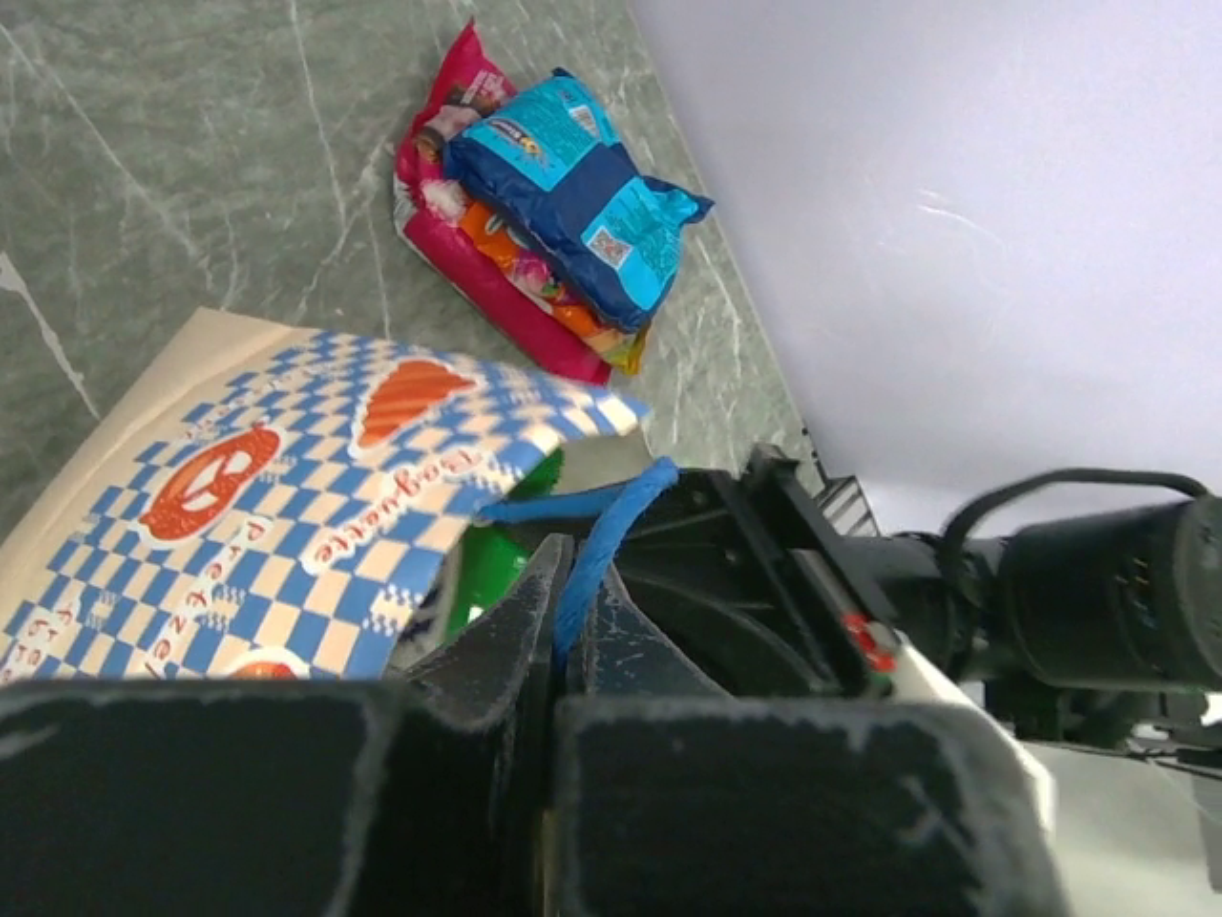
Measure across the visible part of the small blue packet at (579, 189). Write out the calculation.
True span: about 17.6 cm
Endpoints: (496, 113), (675, 277)
Apparent span = sqrt((675 - 496)^2 + (277 - 113)^2) = 243 px
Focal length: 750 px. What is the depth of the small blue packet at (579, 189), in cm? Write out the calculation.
Depth = focal length * true span / apparent span = 750 * 17.6 / 243 = 54.3 cm
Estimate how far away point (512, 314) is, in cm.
57.0
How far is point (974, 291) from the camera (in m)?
0.697
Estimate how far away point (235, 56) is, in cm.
49.4
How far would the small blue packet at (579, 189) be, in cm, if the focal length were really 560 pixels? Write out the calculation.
Depth = focal length * true span / apparent span = 560 * 17.6 / 243 = 40.6 cm
